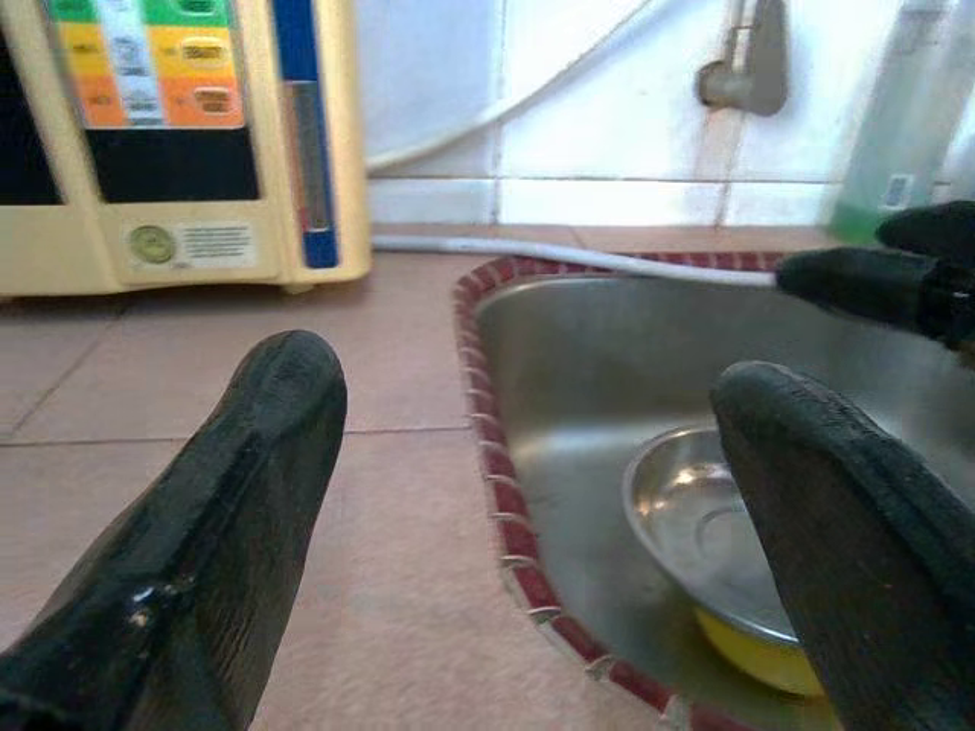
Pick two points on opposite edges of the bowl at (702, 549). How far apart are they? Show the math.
Actual size: about 13.7 cm
Edges: (657, 438), (754, 676)
Size in the image = sqrt((754 - 657)^2 + (676 - 438)^2) = 257 px
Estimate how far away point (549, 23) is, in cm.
42.2
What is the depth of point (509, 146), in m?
0.457
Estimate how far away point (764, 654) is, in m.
0.300
